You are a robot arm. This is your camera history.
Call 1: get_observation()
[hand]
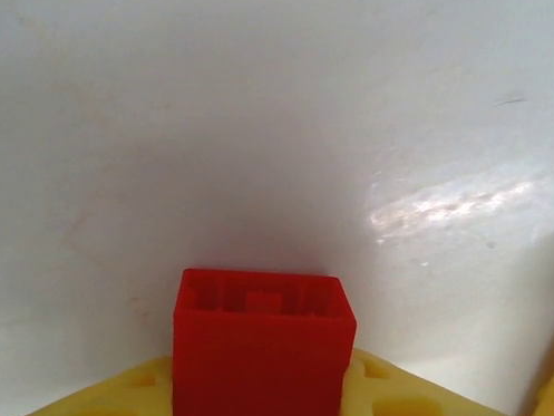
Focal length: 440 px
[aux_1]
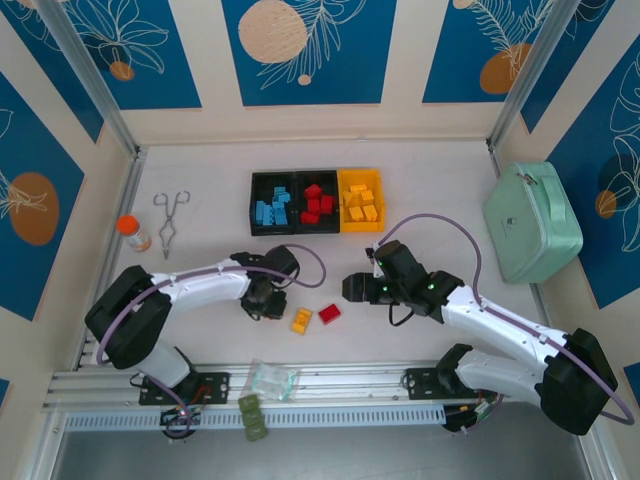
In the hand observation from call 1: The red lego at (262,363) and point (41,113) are 59 mm apart.
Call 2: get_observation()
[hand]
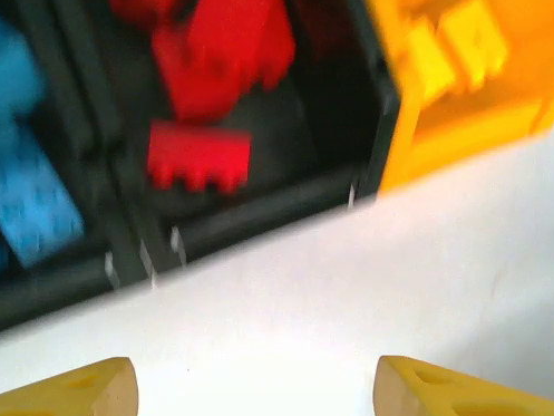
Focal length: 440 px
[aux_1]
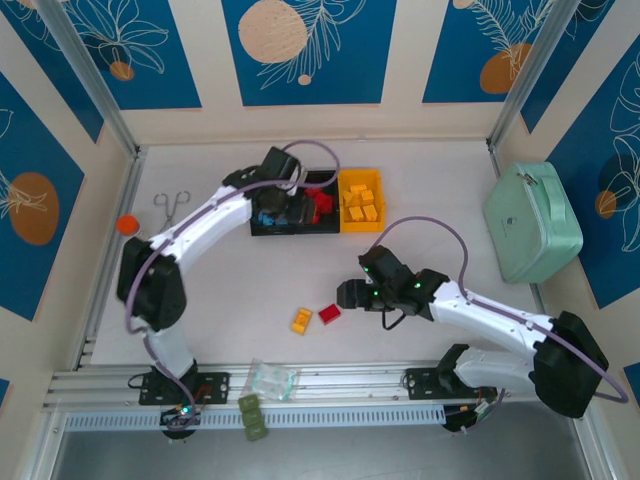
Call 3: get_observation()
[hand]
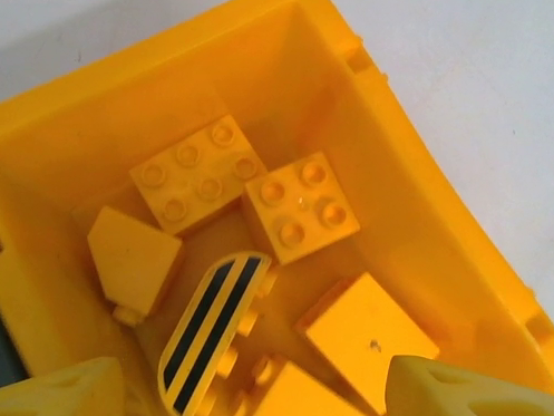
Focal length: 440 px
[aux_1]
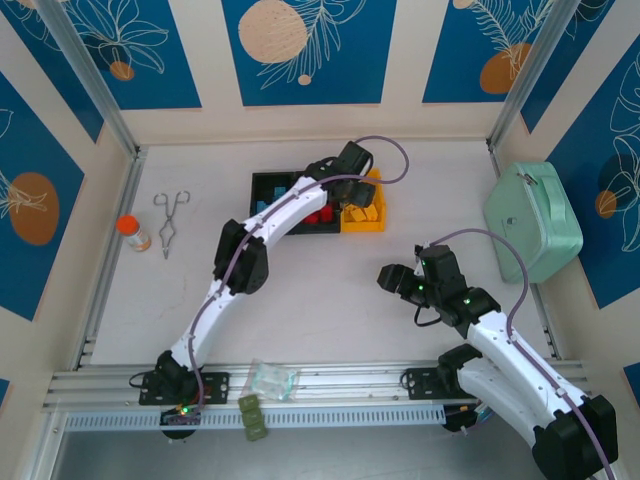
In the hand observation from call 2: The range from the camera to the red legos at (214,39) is 194 mm.
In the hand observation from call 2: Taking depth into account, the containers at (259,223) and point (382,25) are 101 mm apart.
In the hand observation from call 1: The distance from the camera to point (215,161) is 81 mm.
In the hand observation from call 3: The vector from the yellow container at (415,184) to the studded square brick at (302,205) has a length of 42 mm.
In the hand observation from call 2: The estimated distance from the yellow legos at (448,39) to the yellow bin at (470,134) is 55 mm.
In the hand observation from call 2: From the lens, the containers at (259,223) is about 208 mm away.
